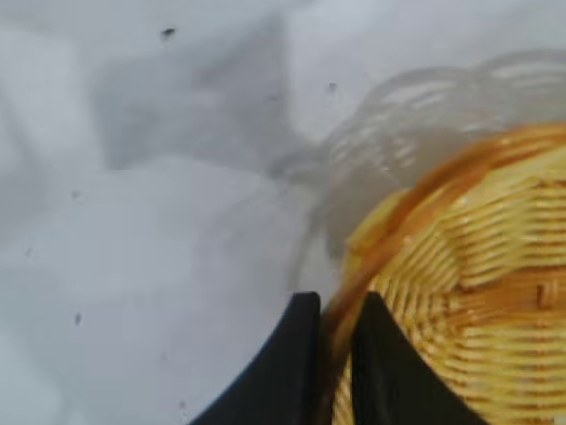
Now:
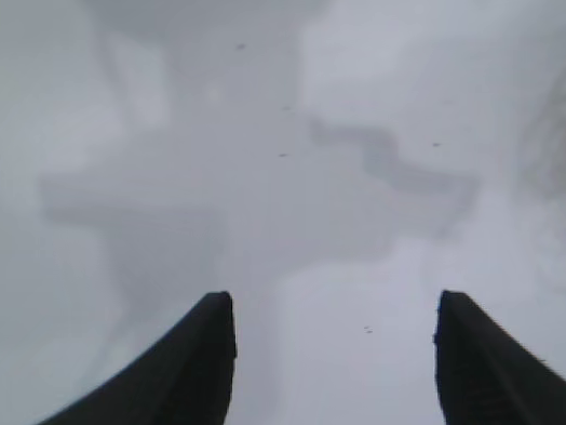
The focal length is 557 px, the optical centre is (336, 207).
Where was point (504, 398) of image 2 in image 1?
on the gripper
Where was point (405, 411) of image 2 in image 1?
out of view
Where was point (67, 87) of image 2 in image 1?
out of view
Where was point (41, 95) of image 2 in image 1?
out of view
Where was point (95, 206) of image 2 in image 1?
out of view
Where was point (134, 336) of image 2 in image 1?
out of view
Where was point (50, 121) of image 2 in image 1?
out of view
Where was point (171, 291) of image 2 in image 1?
out of view
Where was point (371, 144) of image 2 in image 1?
hidden
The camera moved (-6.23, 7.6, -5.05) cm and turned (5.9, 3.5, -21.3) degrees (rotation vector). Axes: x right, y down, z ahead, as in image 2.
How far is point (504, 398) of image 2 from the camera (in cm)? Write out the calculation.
In image 1: it moves with the camera, so can't triangulate
Estimated depth ≈ 8.2 cm
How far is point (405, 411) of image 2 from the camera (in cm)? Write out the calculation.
In image 1: out of view, so can't triangulate
Estimated depth ≈ 26.1 cm
